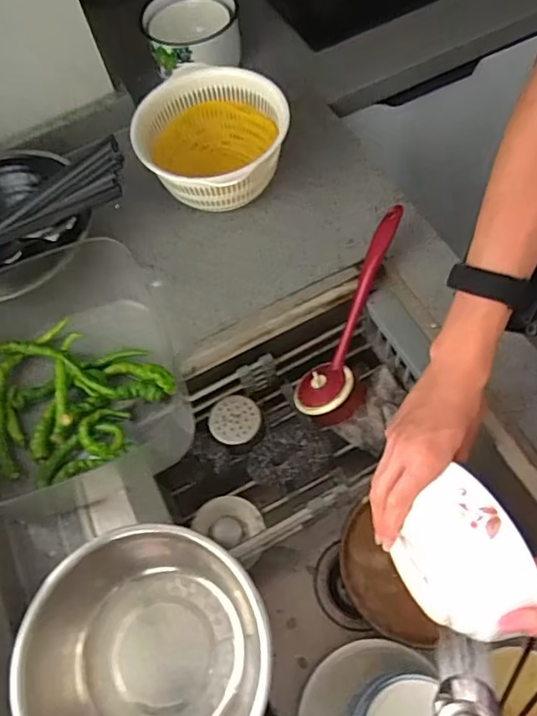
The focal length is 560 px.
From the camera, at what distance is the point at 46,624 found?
492 millimetres

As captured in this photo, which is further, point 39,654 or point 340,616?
point 340,616

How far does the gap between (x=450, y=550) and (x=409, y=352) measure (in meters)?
0.247

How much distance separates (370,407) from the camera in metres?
0.693

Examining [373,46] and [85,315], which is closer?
[85,315]

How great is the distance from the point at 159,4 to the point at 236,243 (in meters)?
0.421

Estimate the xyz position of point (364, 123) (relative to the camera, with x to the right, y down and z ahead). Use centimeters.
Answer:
(15.3, -37.6, 90.3)

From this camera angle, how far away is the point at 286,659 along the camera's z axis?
69.1cm

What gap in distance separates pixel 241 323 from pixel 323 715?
17.15 inches

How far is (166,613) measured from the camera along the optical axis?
55.3cm

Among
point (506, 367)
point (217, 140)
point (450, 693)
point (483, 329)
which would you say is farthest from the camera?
point (217, 140)

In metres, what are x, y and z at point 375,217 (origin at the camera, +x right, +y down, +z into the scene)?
(0.139, -0.184, 0.736)

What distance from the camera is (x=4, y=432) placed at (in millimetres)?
623

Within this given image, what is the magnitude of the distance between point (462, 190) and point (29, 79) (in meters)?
0.698

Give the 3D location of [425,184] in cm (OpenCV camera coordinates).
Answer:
(26.9, -29.8, 96.7)

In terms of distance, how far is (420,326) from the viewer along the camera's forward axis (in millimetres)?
660

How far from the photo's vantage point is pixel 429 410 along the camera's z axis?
19.58 inches

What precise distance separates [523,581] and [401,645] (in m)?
0.228

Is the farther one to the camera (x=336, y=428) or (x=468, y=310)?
(x=336, y=428)

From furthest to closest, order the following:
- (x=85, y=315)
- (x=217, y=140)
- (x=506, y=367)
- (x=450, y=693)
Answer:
(x=217, y=140)
(x=85, y=315)
(x=506, y=367)
(x=450, y=693)

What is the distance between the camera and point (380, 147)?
3.046 ft

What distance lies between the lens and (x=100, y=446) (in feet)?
1.953

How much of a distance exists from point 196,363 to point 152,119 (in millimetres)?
333
